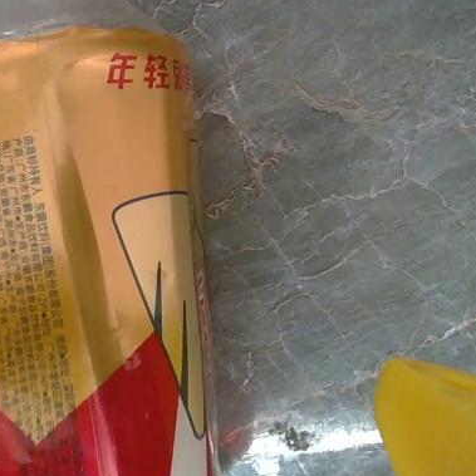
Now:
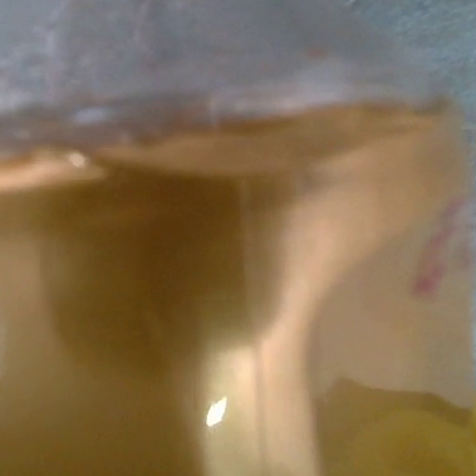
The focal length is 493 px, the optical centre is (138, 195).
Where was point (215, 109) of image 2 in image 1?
[242, 63]
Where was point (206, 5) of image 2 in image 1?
[231, 5]
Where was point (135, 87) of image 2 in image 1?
[195, 55]
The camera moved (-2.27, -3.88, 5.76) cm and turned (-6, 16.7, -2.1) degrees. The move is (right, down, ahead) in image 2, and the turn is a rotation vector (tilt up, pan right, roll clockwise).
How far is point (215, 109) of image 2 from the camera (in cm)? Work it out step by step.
Match in image 1: (242, 63)
Lens distortion: small
Without the rotation = (242, 63) rotated by (6, -16.7, 2.1) degrees = (103, 10)
Parallax in x = 103 - 215 = -112 px
Pixels from centre = 103 - 138 = -35 px
Depth = (focal length · move right - pixels from centre · move ahead) / parallax = (493 · (-2.27) - (-35) · 5.76) / (-112) = (-1119.11 - (-201.6)) / (-112) = -917.51 / (-112) = 8.2 cm
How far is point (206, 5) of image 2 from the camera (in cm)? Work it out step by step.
Match in image 1: (231, 5)
Lens distortion: small
Without the rotation = (231, 5) rotated by (6, -16.7, 2.1) degrees = (95, -53)
Parallax in x = 95 - 206 = -111 px
Pixels from centre = 95 - 138 = -43 px
Depth = (focal length · move right - pixels from centre · move ahead) / parallax = (493 · (-2.27) - (-43) · 5.76) / (-111) = (-1119.11 - (-247.68)) / (-111) = -871.43 / (-111) = 7.9 cm
